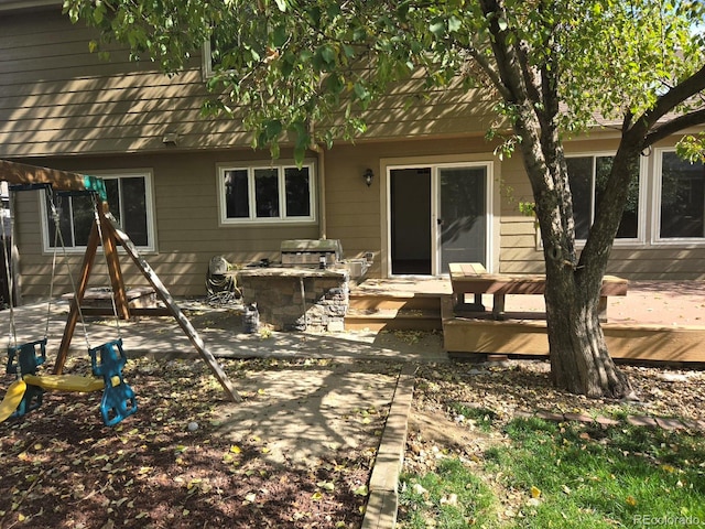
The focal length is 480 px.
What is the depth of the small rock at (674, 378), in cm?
426.6
